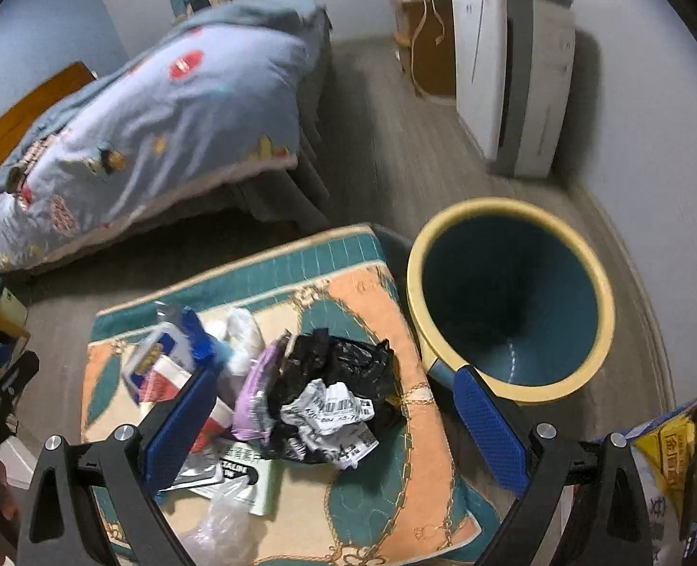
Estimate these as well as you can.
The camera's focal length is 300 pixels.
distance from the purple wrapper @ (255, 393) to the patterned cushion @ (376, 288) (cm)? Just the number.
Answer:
17.6
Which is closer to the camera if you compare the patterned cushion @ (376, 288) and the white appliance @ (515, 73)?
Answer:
patterned cushion
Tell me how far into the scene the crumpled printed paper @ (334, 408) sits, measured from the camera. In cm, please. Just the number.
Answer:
21.5
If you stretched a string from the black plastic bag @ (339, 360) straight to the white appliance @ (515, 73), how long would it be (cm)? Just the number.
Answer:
75.4
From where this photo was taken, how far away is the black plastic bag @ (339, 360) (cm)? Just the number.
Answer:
26.2
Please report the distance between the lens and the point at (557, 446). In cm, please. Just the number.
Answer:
5.4
